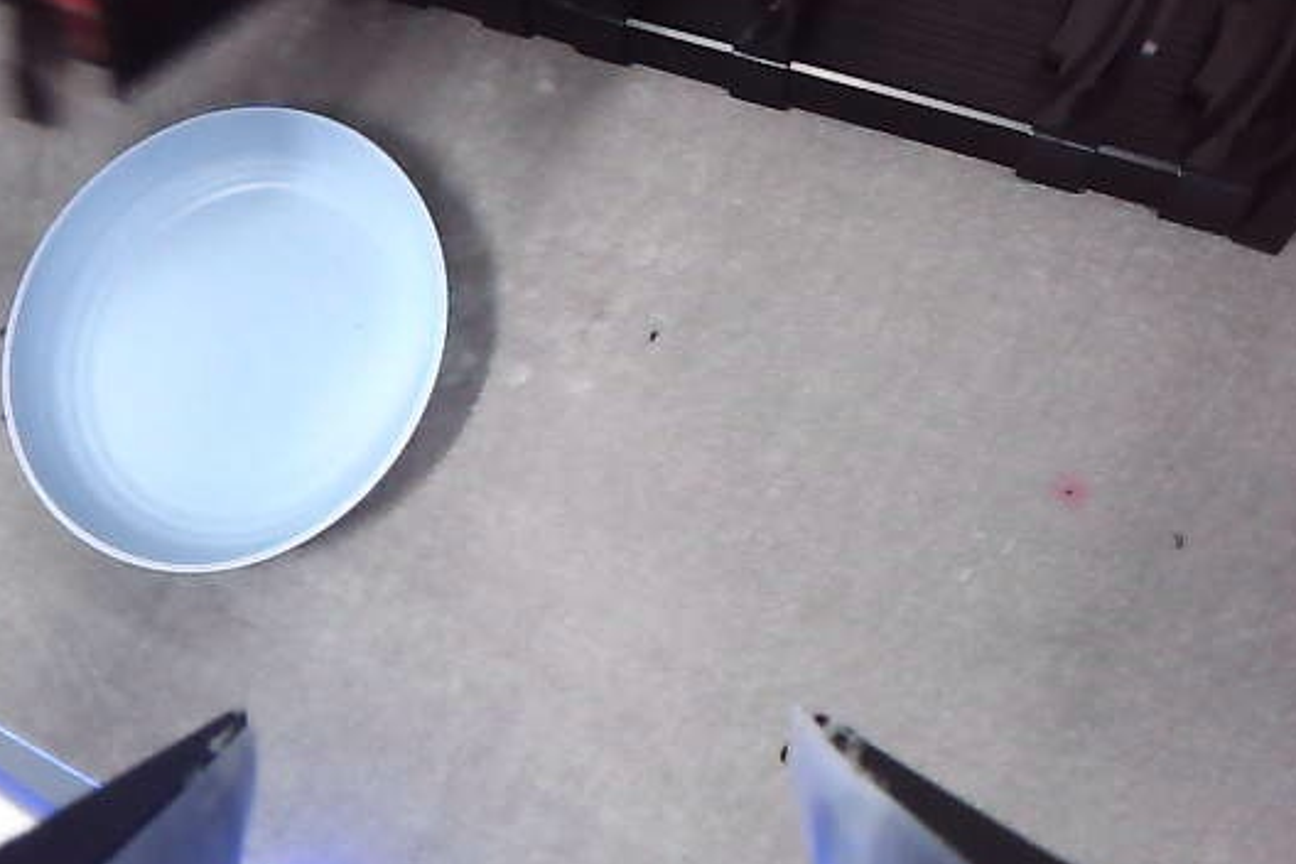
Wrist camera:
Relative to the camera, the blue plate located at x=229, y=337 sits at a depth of 477 mm.
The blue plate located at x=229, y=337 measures 200 mm across.
